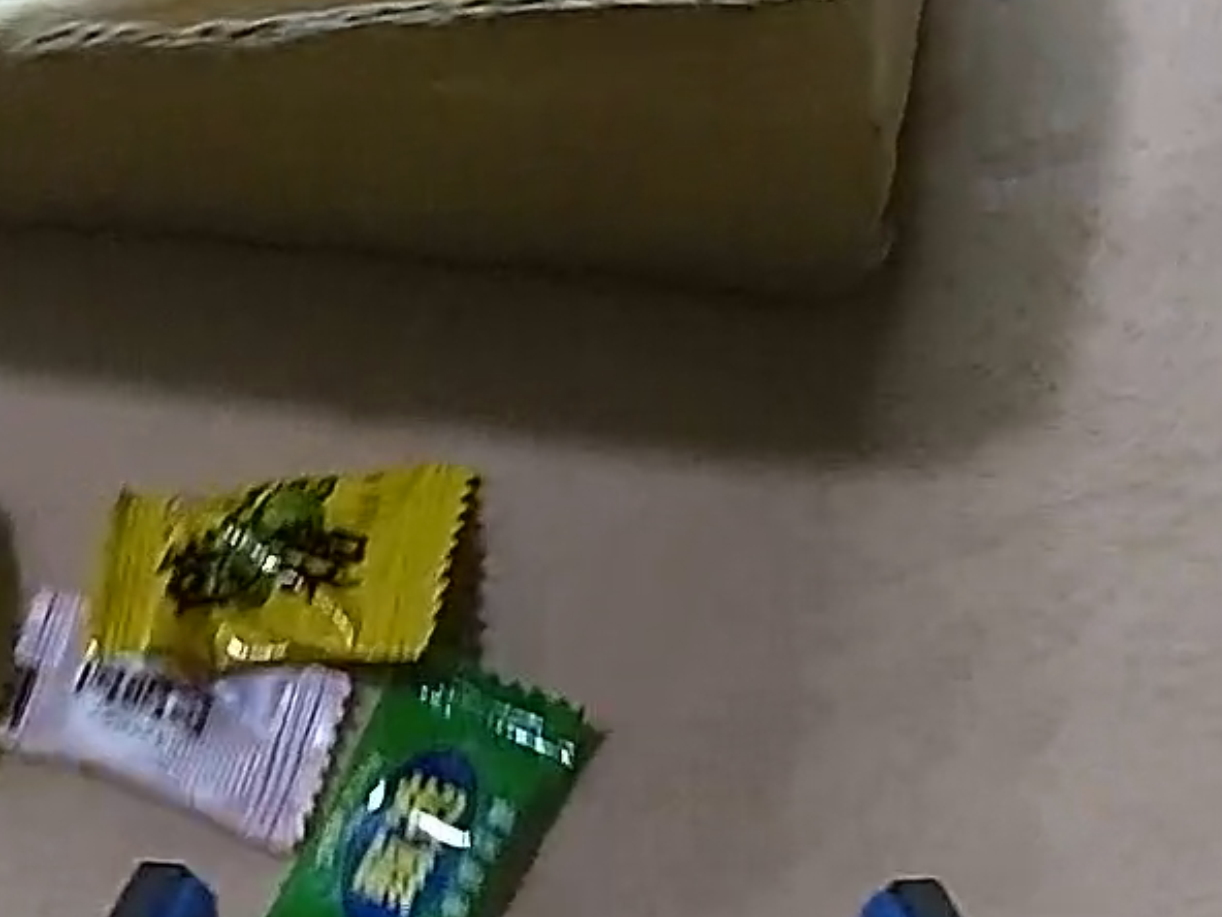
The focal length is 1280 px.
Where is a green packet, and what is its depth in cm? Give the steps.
Position in the image: (426, 868)
Edges: (319, 807), (510, 900)
Span in the image = √((510 − 319)² + (900 − 807)²) = 212 px
Actual span ≈ 2.4 cm
Distance = focal length × actual span ÷ span in the image = 1280 × 2.4 ÷ 212 = 14.5 cm
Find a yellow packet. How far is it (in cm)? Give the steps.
Position in the image: (292, 558)
Edges: (278, 479), (287, 668)
Span in the image = √((287 − 278)² + (668 − 479)²) = 189 px
Actual span ≈ 2.3 cm
Distance = focal length × actual span ÷ span in the image = 1280 × 2.3 ÷ 189 = 15.6 cm
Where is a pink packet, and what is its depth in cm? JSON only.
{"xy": [188, 723], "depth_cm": 15.1}
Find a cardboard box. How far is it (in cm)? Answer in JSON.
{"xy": [271, 135], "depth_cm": 12.6}
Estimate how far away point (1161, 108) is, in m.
0.148
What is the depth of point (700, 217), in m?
0.132
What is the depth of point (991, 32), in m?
0.157
